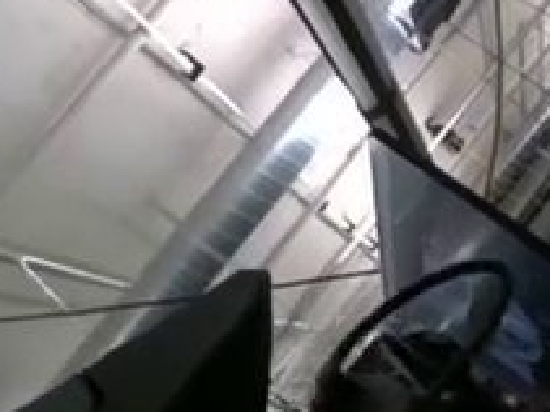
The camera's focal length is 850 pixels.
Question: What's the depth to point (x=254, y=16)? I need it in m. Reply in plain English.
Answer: The camera is 3.90 m from point (x=254, y=16).

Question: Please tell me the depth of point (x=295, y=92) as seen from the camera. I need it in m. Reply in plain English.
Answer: That's 4.17 m.

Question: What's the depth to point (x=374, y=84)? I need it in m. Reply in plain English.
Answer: Roughly 3.29 m from the viewpoint.

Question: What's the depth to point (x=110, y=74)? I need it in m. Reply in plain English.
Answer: The depth is 3.48 m.

